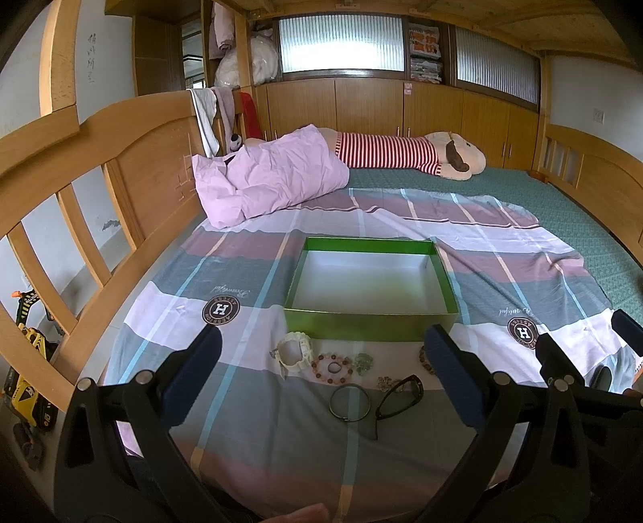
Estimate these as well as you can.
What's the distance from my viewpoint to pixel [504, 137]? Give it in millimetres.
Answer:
1144 millimetres
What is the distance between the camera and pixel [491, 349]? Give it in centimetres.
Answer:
33.4 centimetres
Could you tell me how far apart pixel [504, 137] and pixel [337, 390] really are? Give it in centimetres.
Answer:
172.9 centimetres
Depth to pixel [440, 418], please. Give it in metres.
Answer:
0.262 metres
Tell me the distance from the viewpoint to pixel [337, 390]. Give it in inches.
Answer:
12.6 inches
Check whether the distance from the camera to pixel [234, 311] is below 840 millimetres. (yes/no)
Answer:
yes
